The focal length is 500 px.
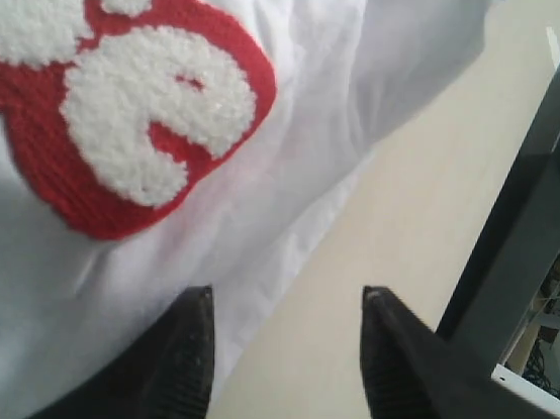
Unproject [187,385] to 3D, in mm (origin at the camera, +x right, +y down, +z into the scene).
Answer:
(-17, 32, 94)

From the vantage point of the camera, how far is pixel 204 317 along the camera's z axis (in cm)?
10.6

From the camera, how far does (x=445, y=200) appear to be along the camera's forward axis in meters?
0.312

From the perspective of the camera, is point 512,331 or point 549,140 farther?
point 512,331

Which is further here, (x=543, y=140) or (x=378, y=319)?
(x=543, y=140)

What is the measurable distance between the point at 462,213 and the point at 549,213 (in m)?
0.141

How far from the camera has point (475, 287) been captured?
0.446 meters

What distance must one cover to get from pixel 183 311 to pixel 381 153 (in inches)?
7.15

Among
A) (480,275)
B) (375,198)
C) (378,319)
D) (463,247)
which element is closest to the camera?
(378,319)

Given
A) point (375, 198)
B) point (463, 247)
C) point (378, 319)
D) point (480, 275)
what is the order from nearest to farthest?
point (378, 319) < point (375, 198) < point (463, 247) < point (480, 275)

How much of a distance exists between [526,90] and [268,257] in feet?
0.987

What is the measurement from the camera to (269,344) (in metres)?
0.212

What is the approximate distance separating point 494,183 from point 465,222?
0.052 m

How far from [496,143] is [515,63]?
0.223ft

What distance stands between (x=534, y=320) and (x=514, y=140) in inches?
102.25

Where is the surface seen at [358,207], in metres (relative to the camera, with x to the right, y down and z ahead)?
(0.039, -0.001, 0.248)

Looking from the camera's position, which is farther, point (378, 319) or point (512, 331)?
point (512, 331)

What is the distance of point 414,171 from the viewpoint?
284 millimetres

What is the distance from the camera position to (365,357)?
0.115 meters

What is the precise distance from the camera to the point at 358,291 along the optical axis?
0.831 feet

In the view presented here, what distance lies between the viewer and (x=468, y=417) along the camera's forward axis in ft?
0.222

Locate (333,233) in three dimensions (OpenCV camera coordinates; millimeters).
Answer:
(25, 11, 236)

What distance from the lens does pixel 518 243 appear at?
16.67 inches
